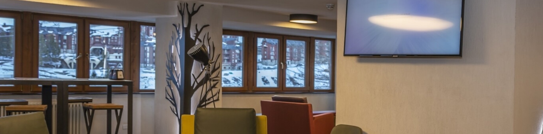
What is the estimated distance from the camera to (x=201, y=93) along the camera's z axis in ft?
22.1

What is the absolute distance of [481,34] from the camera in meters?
3.61

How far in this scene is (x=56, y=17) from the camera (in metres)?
6.94

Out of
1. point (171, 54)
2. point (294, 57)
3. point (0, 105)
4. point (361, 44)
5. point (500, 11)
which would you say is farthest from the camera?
point (294, 57)

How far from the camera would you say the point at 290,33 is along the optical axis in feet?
30.9

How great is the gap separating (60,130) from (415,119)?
337 centimetres

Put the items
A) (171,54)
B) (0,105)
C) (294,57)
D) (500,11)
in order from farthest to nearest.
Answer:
1. (294,57)
2. (171,54)
3. (0,105)
4. (500,11)

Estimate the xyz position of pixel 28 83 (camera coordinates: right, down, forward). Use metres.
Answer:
(-2.31, 0.16, 5.06)

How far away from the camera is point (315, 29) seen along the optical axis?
9.07m

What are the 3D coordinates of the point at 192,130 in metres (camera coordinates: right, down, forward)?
(-0.71, 0.58, 4.77)

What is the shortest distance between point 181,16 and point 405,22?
3.55m

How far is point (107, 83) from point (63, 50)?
188 centimetres

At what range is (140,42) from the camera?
25.3 feet

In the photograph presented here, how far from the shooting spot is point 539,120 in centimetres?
375

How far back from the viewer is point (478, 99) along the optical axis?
11.9 feet

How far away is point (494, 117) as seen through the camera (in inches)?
139

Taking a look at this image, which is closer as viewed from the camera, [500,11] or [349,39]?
[500,11]

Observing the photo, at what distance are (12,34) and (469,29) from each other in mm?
5544

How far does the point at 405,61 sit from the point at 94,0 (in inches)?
154

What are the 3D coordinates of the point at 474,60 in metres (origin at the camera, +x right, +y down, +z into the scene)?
(1.43, -0.05, 3.64)

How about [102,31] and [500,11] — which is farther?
[102,31]

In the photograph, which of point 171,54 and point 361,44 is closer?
point 361,44

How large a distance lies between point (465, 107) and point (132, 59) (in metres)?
5.17
